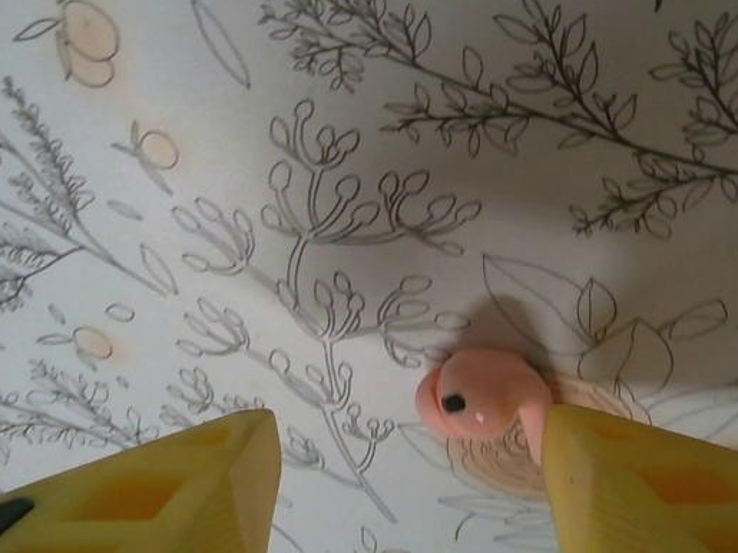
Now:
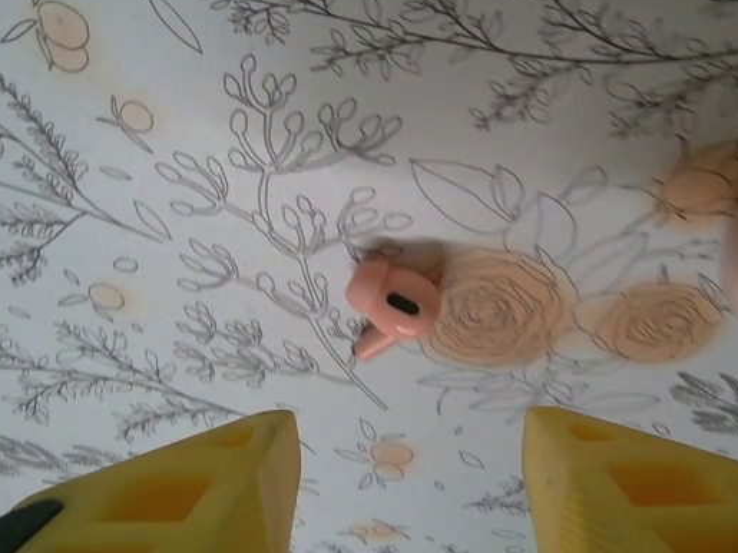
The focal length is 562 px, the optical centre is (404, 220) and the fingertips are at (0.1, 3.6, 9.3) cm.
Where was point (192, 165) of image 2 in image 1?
[216, 216]
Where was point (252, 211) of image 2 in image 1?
[279, 279]
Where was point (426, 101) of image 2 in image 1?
[517, 188]
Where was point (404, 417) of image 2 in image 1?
[414, 535]
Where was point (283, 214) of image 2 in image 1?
[314, 289]
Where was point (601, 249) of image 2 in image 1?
[698, 396]
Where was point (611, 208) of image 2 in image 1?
[723, 351]
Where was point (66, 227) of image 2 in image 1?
[59, 259]
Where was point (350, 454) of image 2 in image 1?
out of view
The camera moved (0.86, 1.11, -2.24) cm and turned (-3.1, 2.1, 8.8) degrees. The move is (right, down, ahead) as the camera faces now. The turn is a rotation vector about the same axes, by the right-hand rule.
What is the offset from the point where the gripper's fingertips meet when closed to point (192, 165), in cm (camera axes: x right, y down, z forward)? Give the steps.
In image 1: (216, 216)
Lens distortion: small
Corrected for the turn = (216, 216) rotated by (3.1, -2.1, -8.8) degrees = (192, 216)
Parallax in y = 216 - 165 = 51 px
Pixels from centre = 216 - 220 = -4 px
Depth = (focal length * move down - pixels from centre * move ahead) / parallax = (562 * 1.11 - (-4) * (-2.24)) / 51 = (623.82 - 8.96) / 51 = 614.86 / 51 = 12.1 cm
Right of the camera = (x - centre x) * depth / focal length = (192 - 404) * 12.1 / 562 = -4.6 cm
Down from the camera = (y - centre y) * depth / focal length = (165 - 220) * 12.1 / 562 = -1.2 cm
Offset = (right, down, depth) - fingertips = (-4.6, -1.2, 12.1) - (0.1, 3.6, 9.3) = (-4.7, -4.8, 2.8) cm
Between the fingers? no
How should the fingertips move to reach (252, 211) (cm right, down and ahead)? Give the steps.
In image 1: (279, 279)
Lens distortion: small
Corrected for the turn = (279, 279) rotated by (3.1, -2.1, -8.8) degrees = (266, 269)
Parallax in y = 269 - 211 = 58 px
Pixels from centre = 269 - 220 = 49 px
Depth = (focal length * move down - pixels from centre * move ahead) / parallax = (562 * 1.11 - 49 * (-2.24)) / 58 = (623.82 - (-109.76)) / 58 = 733.58 / 58 = 12.6 cm
Right of the camera = (x - centre x) * depth / focal length = (252 - 404) * 12.6 / 562 = -3.4 cm
Down from the camera = (y - centre y) * depth / focal length = (211 - 220) * 12.6 / 562 = -0.2 cm
Offset = (right, down, depth) - fingertips = (-3.4, -0.2, 12.6) - (0.1, 3.6, 9.3) = (-3.5, -3.8, 3.3) cm
Between the fingers? no
